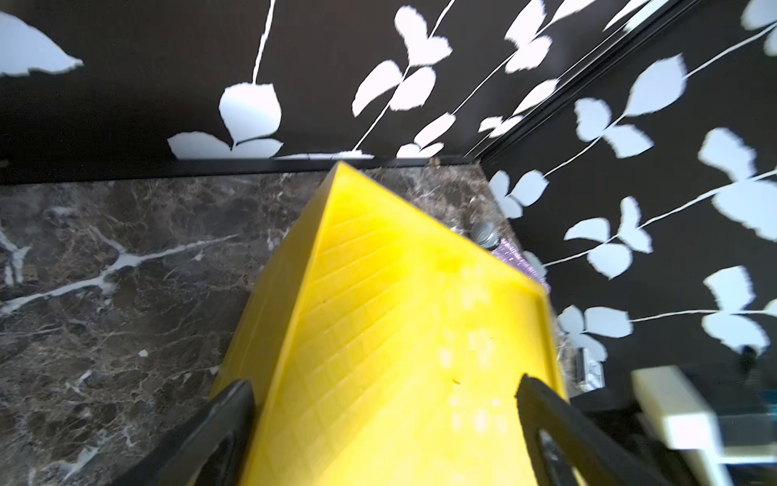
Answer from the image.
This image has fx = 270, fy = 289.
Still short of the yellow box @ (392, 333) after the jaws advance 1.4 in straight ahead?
yes

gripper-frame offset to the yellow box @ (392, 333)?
0.3 in to the right; 1.3 in down; 2.3 in forward

